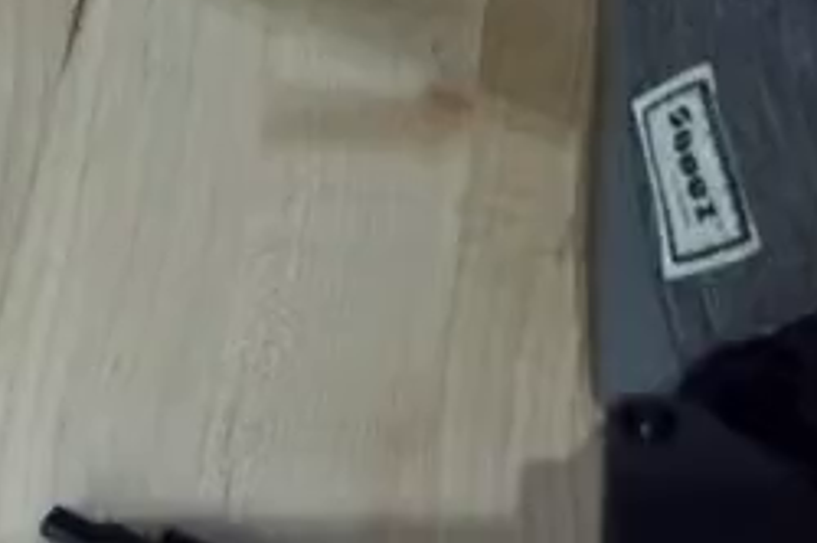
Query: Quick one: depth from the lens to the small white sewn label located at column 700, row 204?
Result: Looks like 0.224 meters.
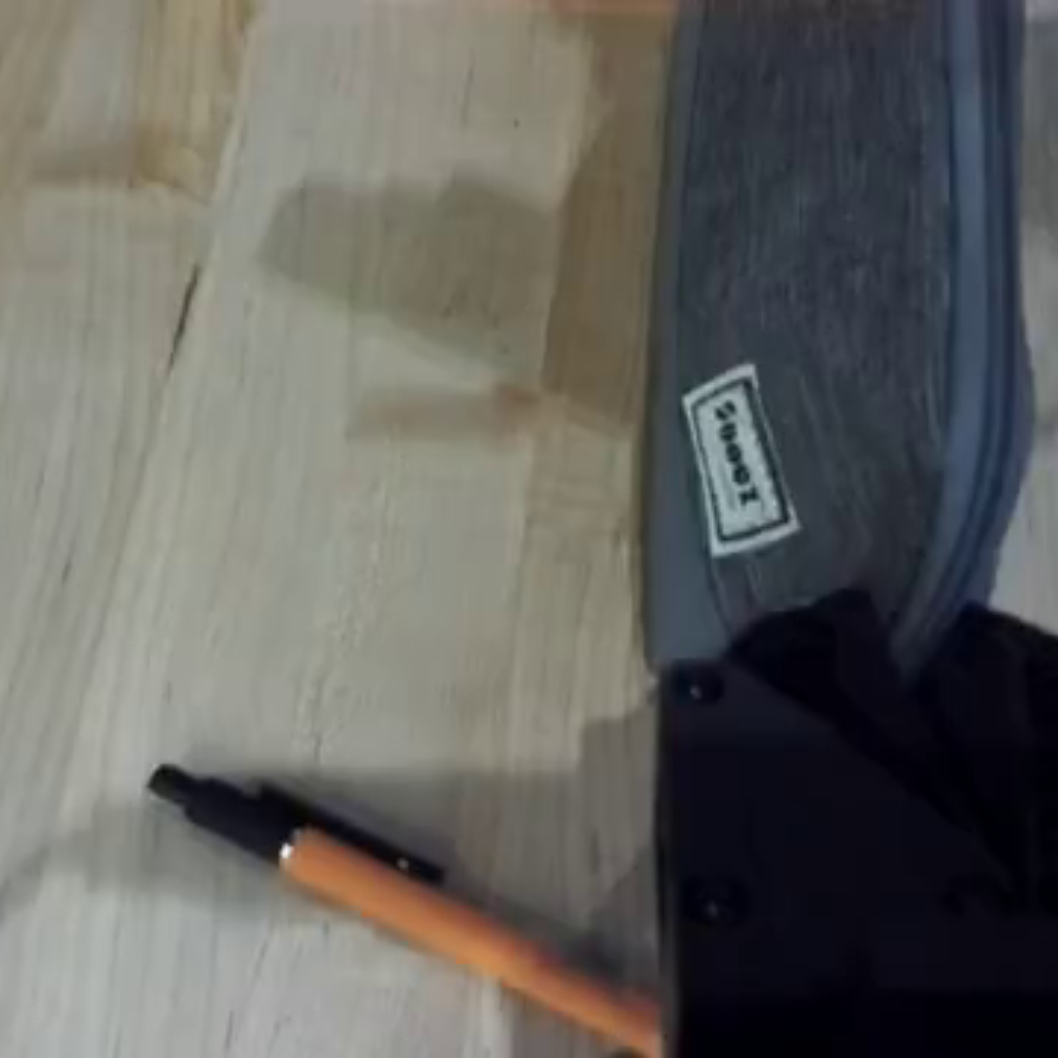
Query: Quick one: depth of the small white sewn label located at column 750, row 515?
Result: Looks like 0.217 meters.
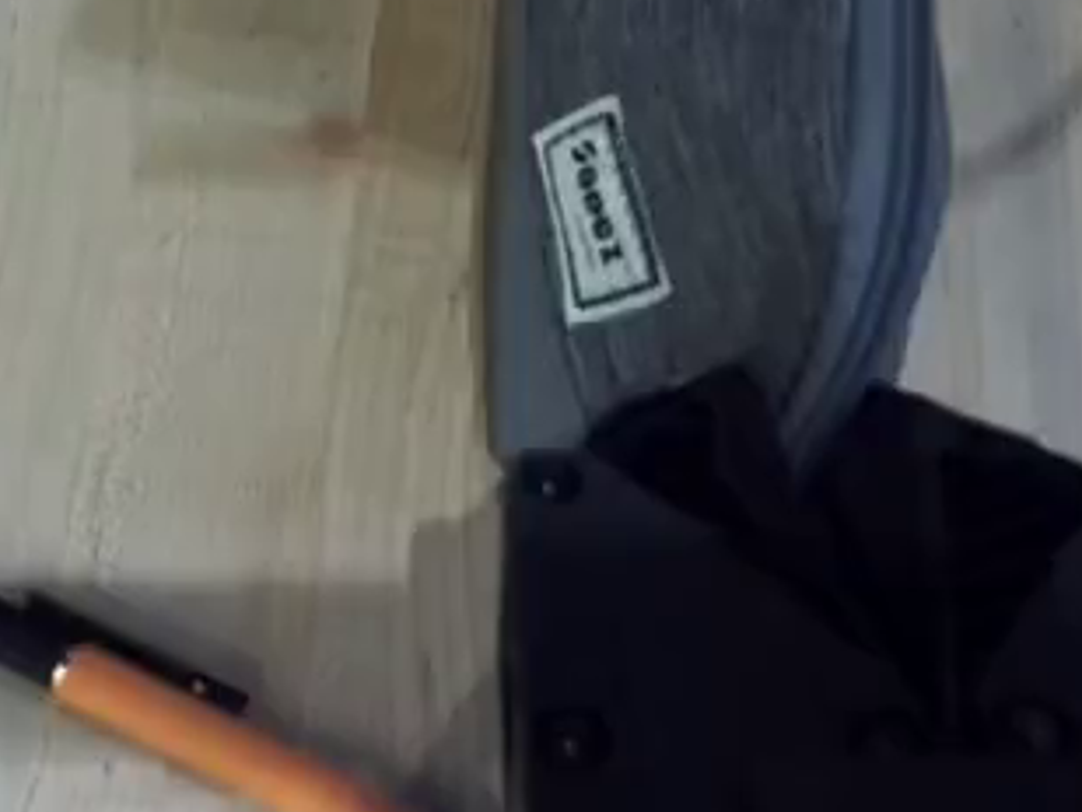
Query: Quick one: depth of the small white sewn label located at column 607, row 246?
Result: Looks like 0.219 meters.
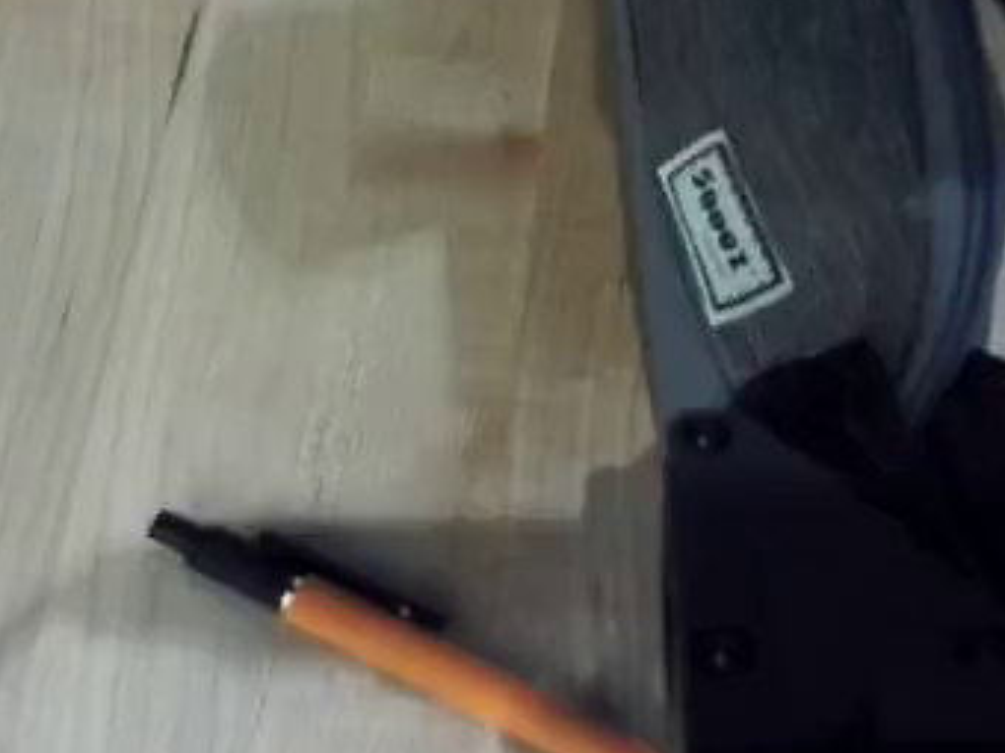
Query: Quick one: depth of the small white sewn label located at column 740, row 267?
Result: Looks like 0.222 meters.
